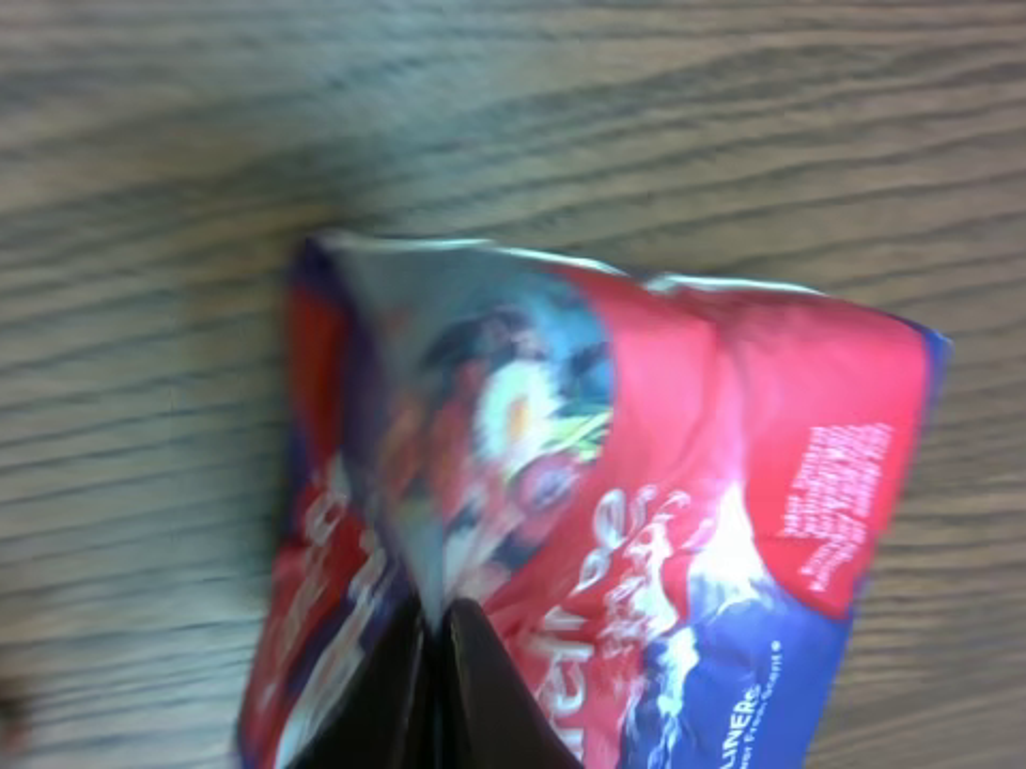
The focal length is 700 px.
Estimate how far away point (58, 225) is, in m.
0.144
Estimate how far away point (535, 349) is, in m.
0.113
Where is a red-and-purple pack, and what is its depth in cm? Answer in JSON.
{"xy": [601, 451], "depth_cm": 11.7}
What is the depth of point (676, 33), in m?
0.155
